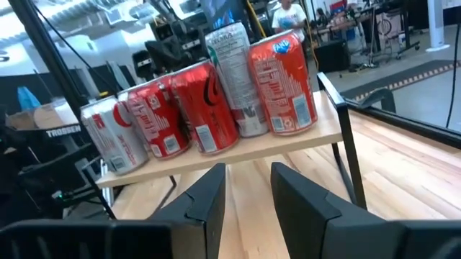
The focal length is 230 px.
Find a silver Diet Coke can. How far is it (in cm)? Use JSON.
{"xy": [106, 121], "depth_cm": 34.9}
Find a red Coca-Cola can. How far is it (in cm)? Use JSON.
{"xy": [197, 89], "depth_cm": 29.5}
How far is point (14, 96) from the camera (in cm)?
222.6
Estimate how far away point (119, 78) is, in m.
4.163
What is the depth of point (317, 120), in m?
0.319
